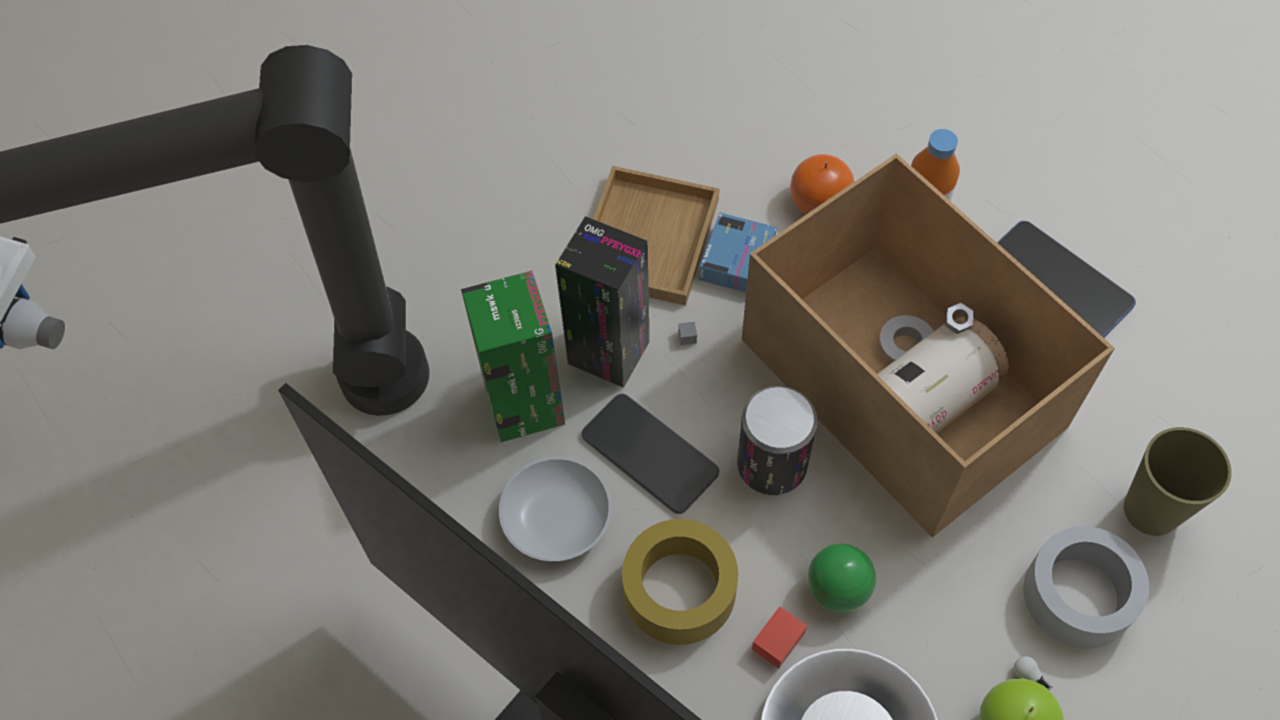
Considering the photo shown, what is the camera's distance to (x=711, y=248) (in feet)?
4.937

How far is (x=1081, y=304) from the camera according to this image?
148.5 cm

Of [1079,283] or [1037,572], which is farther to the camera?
[1079,283]

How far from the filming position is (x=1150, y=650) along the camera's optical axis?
1.300 m

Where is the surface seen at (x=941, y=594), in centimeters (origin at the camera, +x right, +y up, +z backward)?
(30.0, -23.4, -133.2)

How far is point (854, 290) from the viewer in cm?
150.5

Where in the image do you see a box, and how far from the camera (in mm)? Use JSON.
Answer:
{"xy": [515, 354], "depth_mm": 1276}

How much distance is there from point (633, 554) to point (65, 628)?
1.872 feet

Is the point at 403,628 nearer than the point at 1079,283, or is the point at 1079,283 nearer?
the point at 403,628

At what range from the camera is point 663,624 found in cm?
127.2

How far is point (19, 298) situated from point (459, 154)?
1.743 ft

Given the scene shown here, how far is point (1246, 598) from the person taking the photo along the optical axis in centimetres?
132.4

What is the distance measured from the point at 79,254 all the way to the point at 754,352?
789 millimetres

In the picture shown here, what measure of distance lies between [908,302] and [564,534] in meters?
0.467

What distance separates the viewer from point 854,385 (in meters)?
1.306

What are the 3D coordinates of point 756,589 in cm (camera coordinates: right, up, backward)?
(11.7, -23.0, -133.7)

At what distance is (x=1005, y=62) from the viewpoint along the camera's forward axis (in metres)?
1.670
